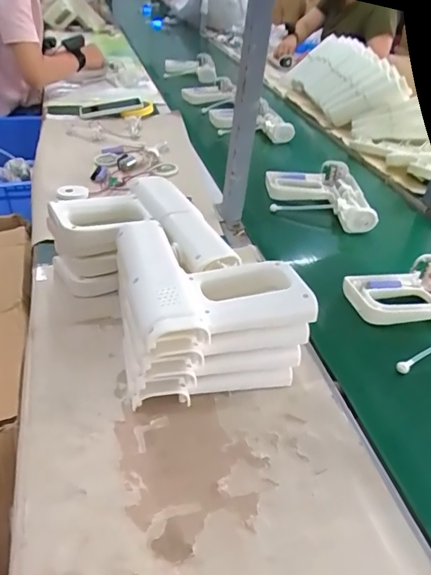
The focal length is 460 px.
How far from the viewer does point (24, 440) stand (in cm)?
46.6

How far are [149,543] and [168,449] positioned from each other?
0.302ft

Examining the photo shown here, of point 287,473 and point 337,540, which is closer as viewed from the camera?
point 337,540

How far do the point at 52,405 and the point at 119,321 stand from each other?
132mm

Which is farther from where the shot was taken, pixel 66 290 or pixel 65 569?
pixel 66 290

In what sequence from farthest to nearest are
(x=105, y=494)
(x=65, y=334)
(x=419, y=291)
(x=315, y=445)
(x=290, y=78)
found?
(x=290, y=78), (x=419, y=291), (x=65, y=334), (x=315, y=445), (x=105, y=494)

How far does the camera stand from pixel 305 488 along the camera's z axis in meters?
0.43

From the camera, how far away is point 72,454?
1.490 ft

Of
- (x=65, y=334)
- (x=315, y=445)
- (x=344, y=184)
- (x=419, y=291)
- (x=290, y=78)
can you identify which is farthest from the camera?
(x=290, y=78)

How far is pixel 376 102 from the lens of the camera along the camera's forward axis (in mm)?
1232

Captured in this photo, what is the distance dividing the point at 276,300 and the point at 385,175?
71.8cm

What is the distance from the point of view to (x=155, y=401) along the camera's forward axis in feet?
1.63

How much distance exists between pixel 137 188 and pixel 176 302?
0.26 m

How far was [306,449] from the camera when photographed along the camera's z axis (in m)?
0.47

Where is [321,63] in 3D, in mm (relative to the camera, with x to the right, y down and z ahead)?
(350, -737, 1521)

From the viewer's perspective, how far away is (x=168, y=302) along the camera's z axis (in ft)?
1.47

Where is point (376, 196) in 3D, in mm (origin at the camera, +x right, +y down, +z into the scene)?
(371, -209, 1062)

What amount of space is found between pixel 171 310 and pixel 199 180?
2.564 ft

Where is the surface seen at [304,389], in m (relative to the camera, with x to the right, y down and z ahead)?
(0.101, 0.116, 0.526)

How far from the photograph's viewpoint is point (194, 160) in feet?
3.66

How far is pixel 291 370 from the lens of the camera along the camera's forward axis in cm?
51.9

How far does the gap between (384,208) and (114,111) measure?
2.477 feet

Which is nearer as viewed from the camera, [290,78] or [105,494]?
[105,494]
